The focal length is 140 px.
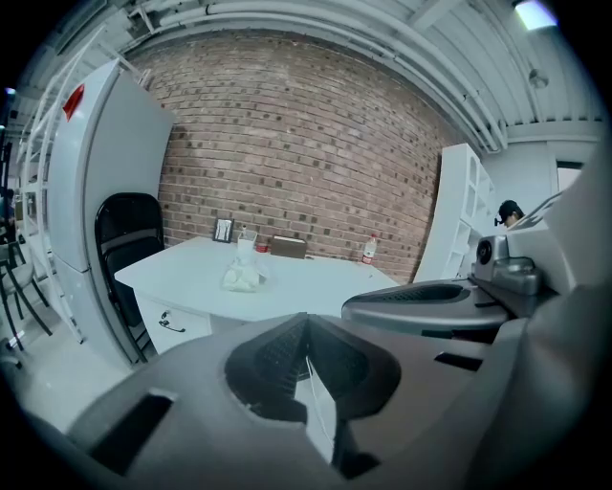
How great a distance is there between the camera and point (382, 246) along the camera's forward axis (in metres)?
1.058

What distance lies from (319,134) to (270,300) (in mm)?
963

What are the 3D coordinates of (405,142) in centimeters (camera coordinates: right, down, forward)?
(81.3, -83.3, 89.9)

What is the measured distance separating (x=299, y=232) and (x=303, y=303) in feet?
1.823

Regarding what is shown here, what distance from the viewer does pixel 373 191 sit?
0.941 m

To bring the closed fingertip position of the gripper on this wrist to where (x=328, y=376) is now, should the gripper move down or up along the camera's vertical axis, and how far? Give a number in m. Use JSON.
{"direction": "down", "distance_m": 0.036}

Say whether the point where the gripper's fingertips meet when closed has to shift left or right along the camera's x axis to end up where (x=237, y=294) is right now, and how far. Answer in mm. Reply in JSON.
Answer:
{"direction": "left", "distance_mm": 212}

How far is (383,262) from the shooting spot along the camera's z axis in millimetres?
1095

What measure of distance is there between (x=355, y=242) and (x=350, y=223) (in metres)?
0.145

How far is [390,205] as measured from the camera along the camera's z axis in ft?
3.247

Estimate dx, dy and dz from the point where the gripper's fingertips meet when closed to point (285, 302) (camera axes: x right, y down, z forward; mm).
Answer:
(-71, 124, 299)

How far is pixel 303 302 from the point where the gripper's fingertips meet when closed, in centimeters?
34.3

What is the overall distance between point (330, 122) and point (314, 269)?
930mm

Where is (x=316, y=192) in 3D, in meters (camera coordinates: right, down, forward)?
(0.058, -0.317, 0.872)

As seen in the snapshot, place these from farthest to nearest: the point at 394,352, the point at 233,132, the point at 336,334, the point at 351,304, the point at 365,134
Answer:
1. the point at 365,134
2. the point at 233,132
3. the point at 351,304
4. the point at 336,334
5. the point at 394,352

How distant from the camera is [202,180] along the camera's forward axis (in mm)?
723

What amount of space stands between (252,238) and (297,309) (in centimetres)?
58.2

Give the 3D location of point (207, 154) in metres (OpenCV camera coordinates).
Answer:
(-0.599, -0.541, 0.692)

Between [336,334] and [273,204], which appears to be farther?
[273,204]

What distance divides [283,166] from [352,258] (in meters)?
0.782

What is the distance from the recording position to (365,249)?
87.0 centimetres

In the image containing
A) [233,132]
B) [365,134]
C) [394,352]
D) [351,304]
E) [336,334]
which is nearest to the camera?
[394,352]

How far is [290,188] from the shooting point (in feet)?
2.747

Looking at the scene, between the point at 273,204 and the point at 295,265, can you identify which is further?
the point at 273,204

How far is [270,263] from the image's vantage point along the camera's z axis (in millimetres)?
666

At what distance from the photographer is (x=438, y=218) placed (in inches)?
39.18

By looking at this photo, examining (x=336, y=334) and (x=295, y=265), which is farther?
(x=295, y=265)
